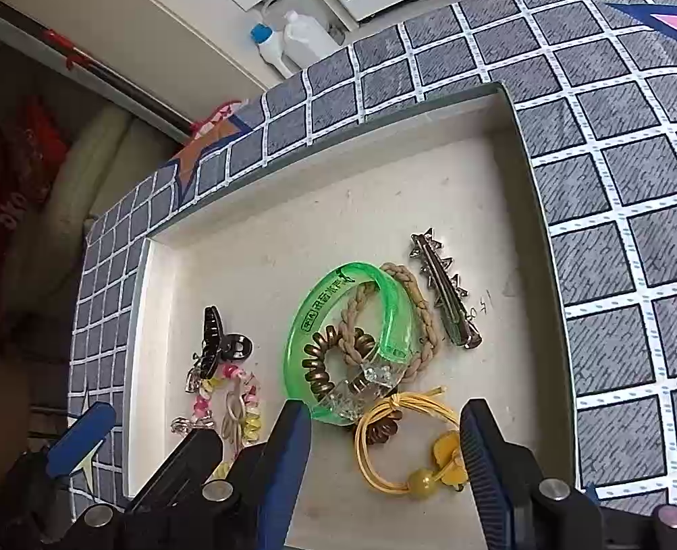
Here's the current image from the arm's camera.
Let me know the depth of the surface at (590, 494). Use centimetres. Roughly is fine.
13cm

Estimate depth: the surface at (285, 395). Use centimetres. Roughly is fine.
23cm

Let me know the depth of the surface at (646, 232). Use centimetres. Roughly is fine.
15cm

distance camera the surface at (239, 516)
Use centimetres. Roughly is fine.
7cm

